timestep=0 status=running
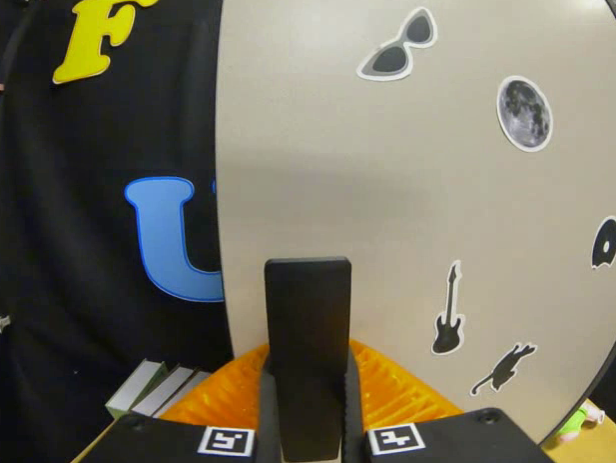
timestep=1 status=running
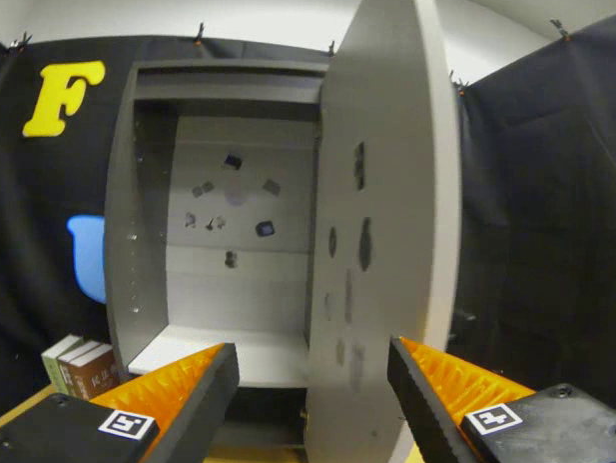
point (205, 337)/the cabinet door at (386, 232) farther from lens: point (205, 337)
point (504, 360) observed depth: 95.0 cm
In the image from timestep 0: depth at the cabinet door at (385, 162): 16.8 cm
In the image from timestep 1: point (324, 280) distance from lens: 45.2 cm
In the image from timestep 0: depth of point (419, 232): 17.6 cm
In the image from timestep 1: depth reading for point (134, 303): 56.1 cm
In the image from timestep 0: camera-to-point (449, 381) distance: 19.4 cm
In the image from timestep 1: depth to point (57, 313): 81.4 cm
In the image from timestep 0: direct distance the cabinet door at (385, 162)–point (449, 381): 17.7 cm
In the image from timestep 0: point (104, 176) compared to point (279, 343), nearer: point (279, 343)
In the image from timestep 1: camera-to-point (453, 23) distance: 128.1 cm
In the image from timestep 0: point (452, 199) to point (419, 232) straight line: 3.0 cm
